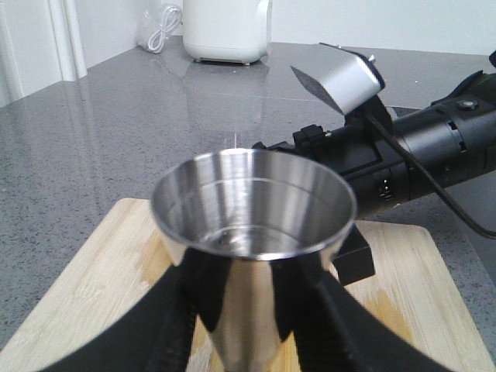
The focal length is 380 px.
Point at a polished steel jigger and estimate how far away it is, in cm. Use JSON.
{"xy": [253, 222], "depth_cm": 11.5}
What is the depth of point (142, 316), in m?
0.08
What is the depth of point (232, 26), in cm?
85.3
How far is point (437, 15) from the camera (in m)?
1.09
